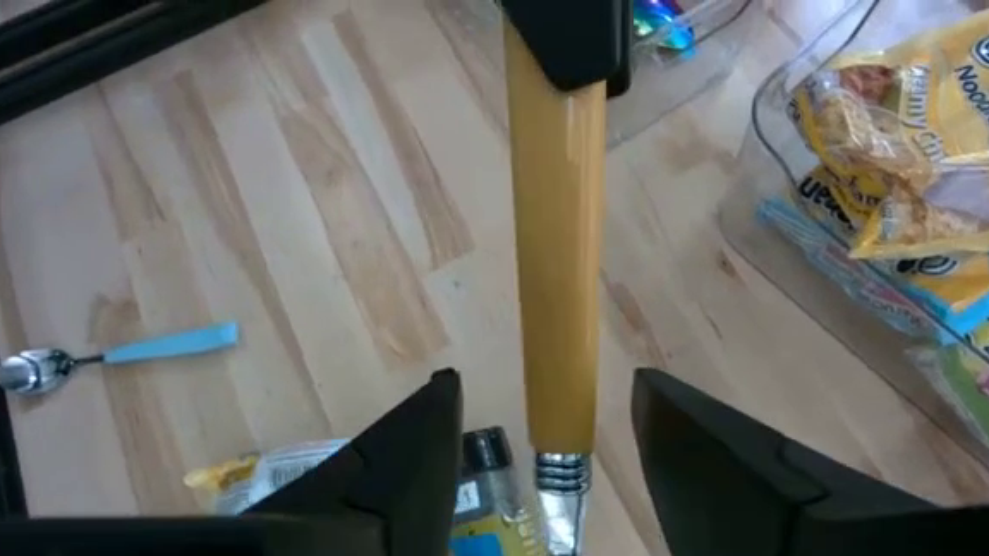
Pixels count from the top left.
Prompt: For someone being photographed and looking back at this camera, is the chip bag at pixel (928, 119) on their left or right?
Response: Left

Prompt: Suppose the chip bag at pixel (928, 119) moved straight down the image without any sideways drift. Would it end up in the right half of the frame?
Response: Yes

